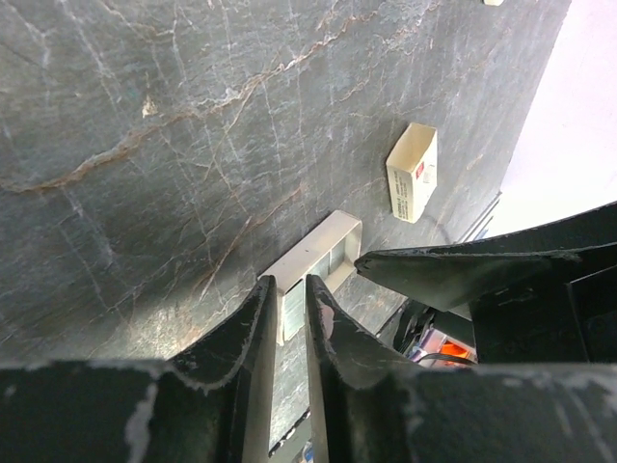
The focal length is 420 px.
[request] Which of these is closer to the viewer: the surface at x=366, y=202 or the surface at x=288, y=195?
(1) the surface at x=366, y=202
(2) the surface at x=288, y=195
[reply] (2) the surface at x=288, y=195
[request] What's the depth to the surface at x=50, y=248?
(1) 0.085 m
(2) 0.052 m
[reply] (1) 0.085 m
[request] Estimate the distance from the camera to the surface at x=34, y=444.
(1) 0.014 m
(2) 0.030 m
(3) 0.062 m
[reply] (2) 0.030 m
[request] Verify: the surface at x=359, y=195 has smaller depth from the camera than the surface at x=124, y=18.
(1) Yes
(2) No
[reply] (2) No
[request] Quick one: depth of the surface at x=606, y=146?
(1) 0.377 m
(2) 0.595 m
(3) 0.238 m
[reply] (2) 0.595 m
[request] What is the true 3D distance from the surface at x=288, y=195 to the surface at x=124, y=18?
(1) 0.085 m
(2) 0.391 m
(3) 0.182 m
[reply] (1) 0.085 m
